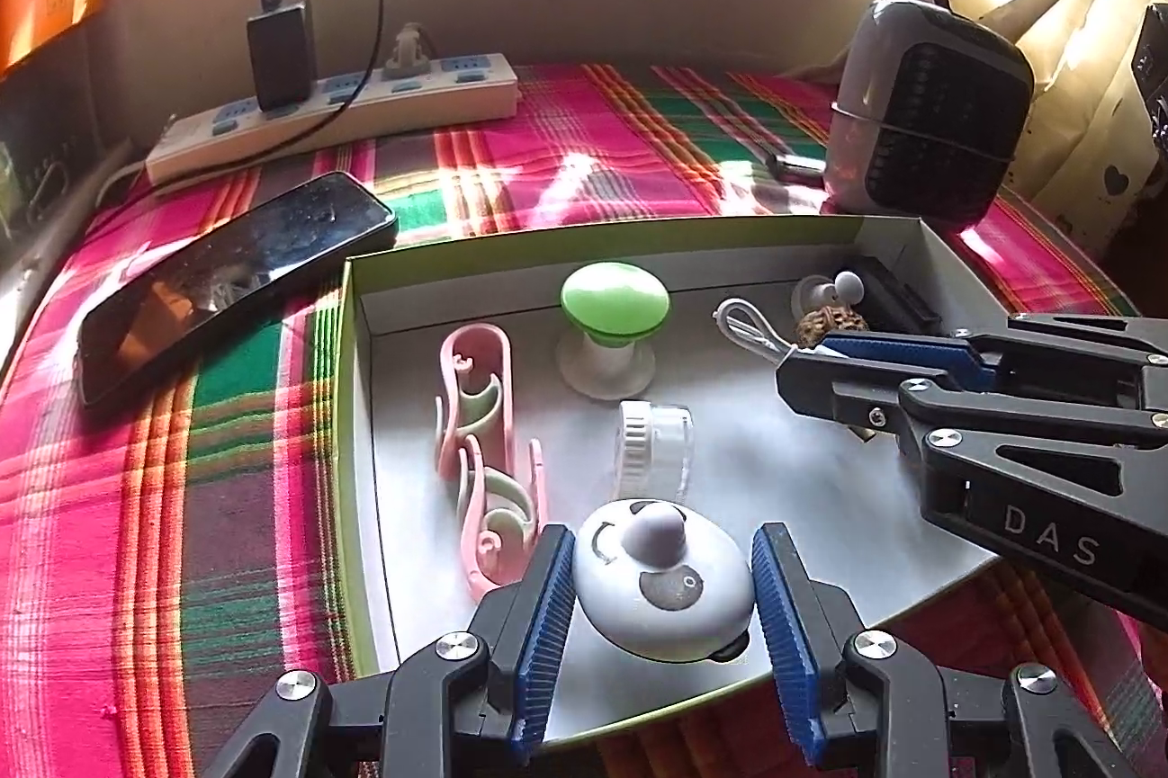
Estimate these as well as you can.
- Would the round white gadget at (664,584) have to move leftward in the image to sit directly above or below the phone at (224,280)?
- yes
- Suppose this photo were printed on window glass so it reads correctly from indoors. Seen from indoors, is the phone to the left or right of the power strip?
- left
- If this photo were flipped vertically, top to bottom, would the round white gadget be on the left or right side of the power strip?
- right
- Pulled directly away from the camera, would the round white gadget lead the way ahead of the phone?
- no
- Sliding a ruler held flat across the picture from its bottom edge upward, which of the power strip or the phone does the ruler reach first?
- the phone
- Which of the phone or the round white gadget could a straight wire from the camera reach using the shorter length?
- the round white gadget
